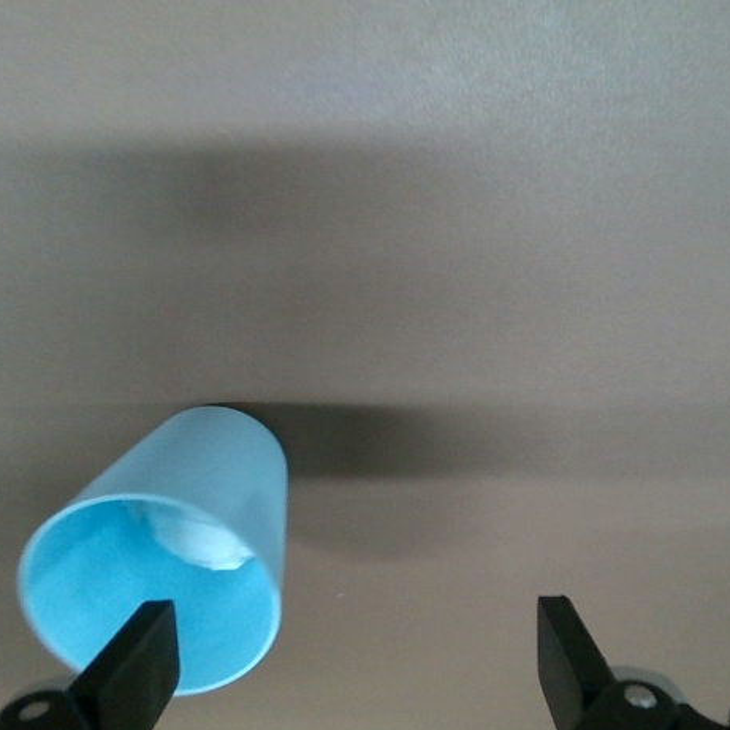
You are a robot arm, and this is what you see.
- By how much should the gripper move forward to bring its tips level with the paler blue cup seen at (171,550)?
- 7.8 centimeters
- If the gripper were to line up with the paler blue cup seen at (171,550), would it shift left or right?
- left
